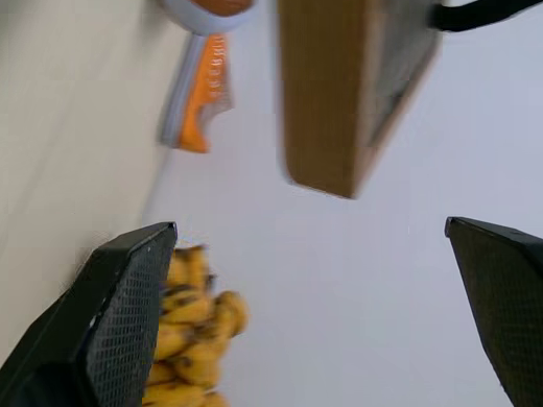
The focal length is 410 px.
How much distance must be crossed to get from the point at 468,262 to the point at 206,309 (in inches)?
14.37

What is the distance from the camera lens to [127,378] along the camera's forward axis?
7.2cm

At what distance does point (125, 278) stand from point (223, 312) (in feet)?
1.429

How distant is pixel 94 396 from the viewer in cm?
6.2

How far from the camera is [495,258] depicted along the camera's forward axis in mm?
83

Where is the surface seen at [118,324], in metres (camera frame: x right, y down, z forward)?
(-0.025, 0.020, 0.069)

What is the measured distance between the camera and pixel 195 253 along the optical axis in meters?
0.457

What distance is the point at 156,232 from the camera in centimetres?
9.1

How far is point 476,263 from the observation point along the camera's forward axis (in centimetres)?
9.2

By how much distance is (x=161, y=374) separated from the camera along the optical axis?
0.396 m

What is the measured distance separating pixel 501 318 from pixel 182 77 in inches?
21.06

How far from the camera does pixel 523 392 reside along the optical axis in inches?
2.89

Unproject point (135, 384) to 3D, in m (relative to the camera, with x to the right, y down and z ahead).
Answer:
(-0.025, 0.033, 0.075)

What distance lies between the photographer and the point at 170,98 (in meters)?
0.552

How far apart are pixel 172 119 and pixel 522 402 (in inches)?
20.29

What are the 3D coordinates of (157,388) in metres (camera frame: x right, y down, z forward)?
(-0.105, 0.171, 0.382)

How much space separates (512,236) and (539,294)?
1.6 cm
